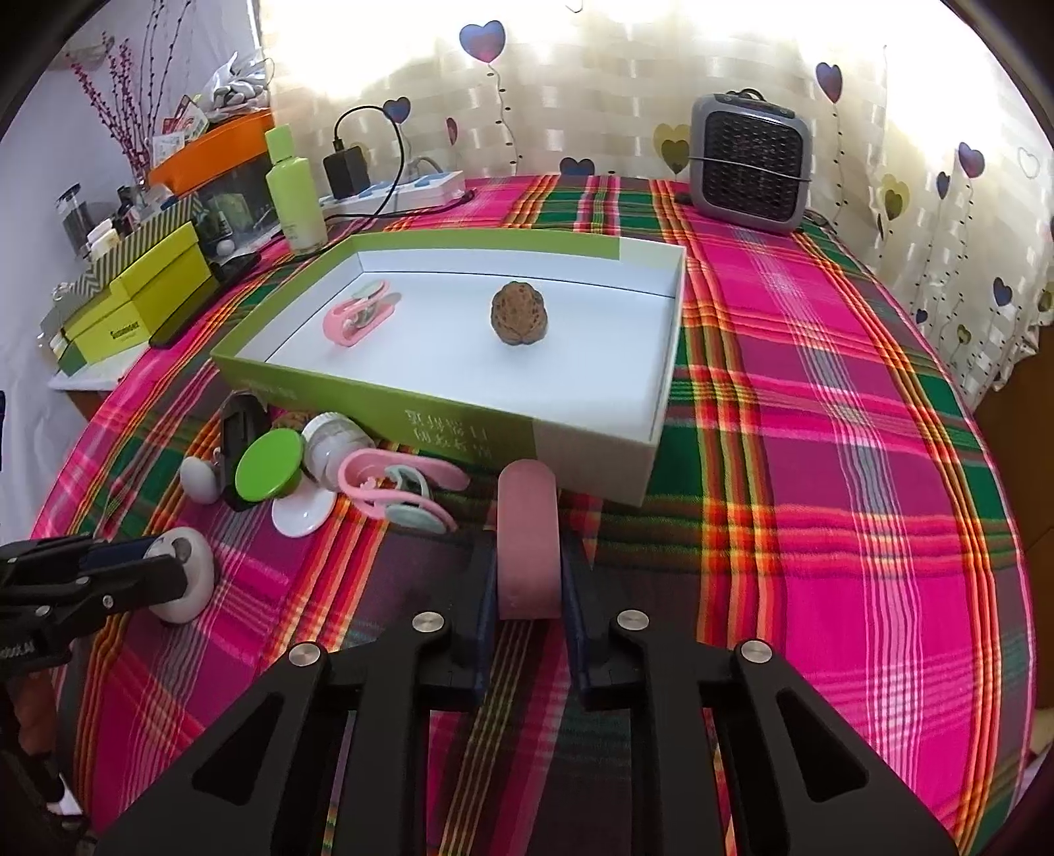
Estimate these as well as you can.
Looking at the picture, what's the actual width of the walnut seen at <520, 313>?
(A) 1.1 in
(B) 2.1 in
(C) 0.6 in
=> (A)
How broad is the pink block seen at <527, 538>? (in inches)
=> 0.7 in
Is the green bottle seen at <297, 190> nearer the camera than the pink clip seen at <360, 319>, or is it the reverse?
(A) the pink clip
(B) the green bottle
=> (A)
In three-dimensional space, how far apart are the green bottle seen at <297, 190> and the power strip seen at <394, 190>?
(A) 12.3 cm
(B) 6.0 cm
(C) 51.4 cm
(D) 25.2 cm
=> (A)
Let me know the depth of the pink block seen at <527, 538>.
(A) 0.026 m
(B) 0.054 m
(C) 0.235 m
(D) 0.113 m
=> (D)
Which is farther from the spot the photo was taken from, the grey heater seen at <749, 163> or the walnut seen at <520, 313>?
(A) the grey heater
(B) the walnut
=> (A)
